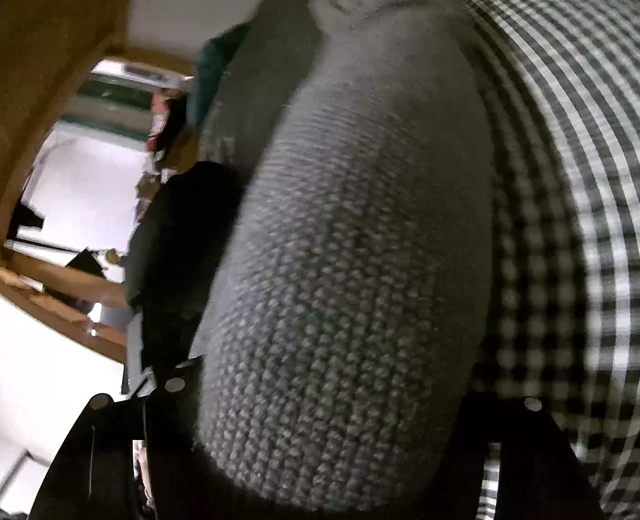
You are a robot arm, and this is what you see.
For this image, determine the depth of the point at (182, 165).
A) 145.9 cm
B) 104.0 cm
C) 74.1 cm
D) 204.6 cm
B
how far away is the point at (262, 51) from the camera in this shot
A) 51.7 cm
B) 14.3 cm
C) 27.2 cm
A
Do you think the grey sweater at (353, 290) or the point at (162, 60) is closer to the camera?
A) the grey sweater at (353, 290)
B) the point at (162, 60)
A
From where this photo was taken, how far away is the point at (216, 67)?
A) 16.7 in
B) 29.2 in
B
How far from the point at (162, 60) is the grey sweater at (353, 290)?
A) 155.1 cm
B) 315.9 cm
A
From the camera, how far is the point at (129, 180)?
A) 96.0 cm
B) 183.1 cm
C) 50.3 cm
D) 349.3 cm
B
